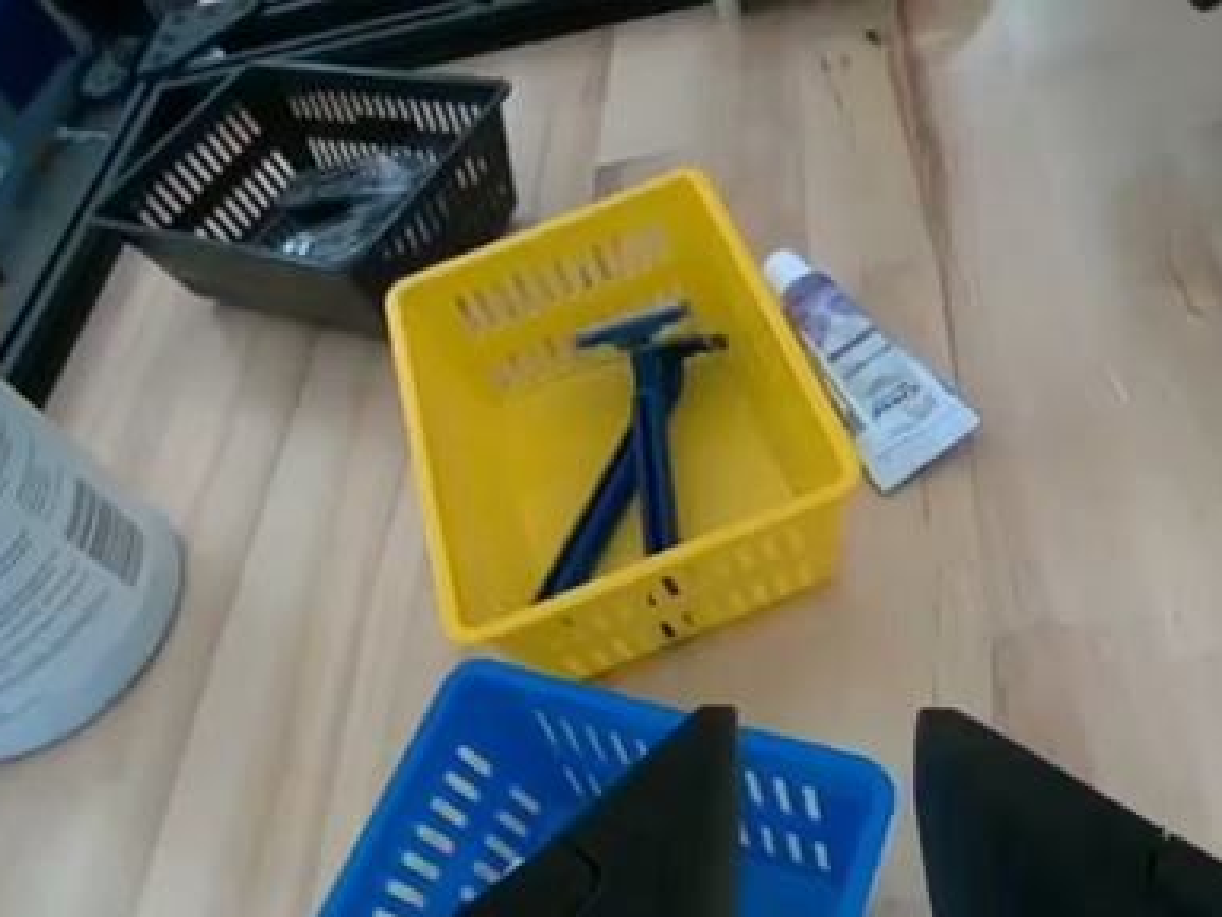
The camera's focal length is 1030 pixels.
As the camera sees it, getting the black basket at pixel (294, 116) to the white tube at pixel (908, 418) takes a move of 10.2 inches right, 6.5 inches down and 5.9 inches back.
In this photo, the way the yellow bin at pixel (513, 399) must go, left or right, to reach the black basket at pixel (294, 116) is left.
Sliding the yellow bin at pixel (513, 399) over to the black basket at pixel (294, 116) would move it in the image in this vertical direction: up.
